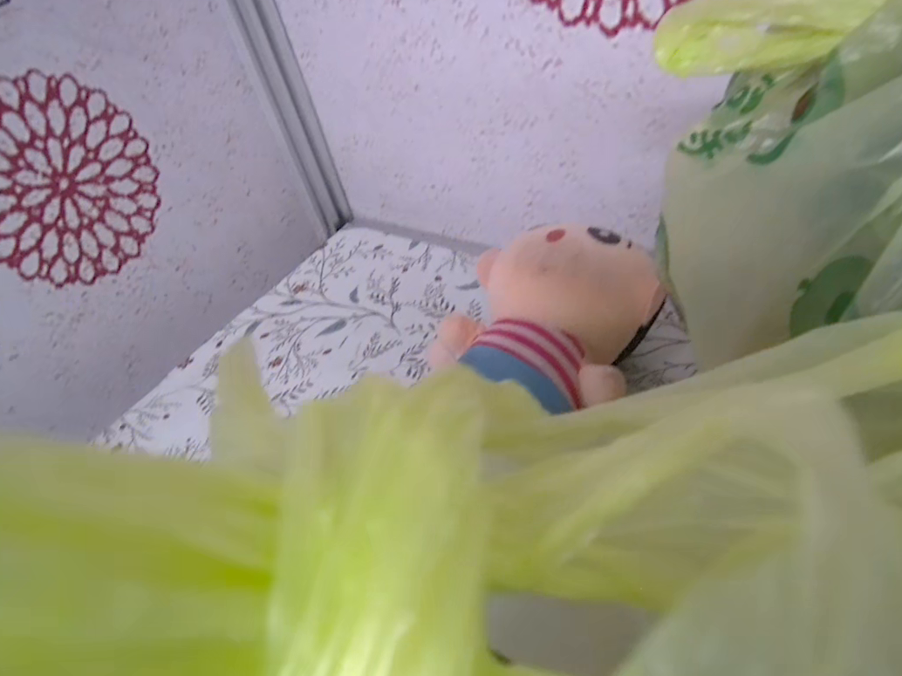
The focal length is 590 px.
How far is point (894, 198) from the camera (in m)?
0.155
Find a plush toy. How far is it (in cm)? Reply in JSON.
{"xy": [574, 287], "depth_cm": 36.4}
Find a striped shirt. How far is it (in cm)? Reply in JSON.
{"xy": [533, 342], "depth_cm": 35.4}
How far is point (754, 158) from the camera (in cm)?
18.7
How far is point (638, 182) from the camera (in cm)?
45.9
